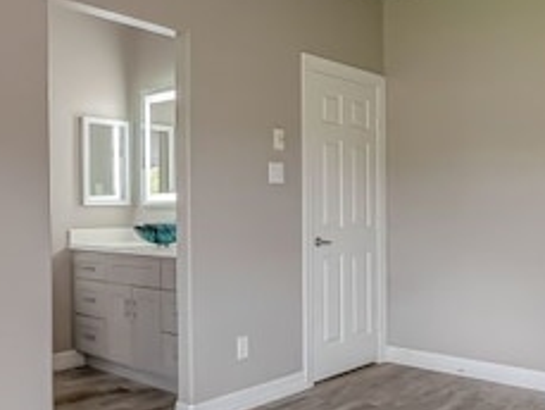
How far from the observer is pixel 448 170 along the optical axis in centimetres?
429

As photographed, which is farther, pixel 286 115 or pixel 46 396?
pixel 286 115

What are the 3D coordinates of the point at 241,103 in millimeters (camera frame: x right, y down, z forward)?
(-169, -592, 3579)

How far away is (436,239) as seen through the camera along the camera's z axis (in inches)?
171

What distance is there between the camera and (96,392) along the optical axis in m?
3.96

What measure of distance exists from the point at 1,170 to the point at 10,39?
552mm

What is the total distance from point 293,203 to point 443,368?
1643mm

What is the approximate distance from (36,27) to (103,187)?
8.12 ft

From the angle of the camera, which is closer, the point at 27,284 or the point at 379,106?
the point at 27,284

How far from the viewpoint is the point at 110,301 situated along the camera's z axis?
425 cm

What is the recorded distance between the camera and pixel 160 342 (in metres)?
3.85

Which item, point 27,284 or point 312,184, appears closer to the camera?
point 27,284

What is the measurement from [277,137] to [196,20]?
86 centimetres

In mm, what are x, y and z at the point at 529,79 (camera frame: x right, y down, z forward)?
(1704, -821, 3909)

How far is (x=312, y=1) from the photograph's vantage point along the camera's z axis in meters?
4.06

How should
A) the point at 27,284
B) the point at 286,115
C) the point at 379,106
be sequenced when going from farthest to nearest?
the point at 379,106, the point at 286,115, the point at 27,284

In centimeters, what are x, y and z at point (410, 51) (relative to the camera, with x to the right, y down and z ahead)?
(105, -115, 452)

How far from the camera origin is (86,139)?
4.91 m

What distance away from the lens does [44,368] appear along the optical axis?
2710mm

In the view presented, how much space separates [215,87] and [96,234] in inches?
80.4

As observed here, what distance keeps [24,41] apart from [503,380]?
3461 millimetres

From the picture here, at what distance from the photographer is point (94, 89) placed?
4.99 m

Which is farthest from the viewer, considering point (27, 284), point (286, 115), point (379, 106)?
point (379, 106)
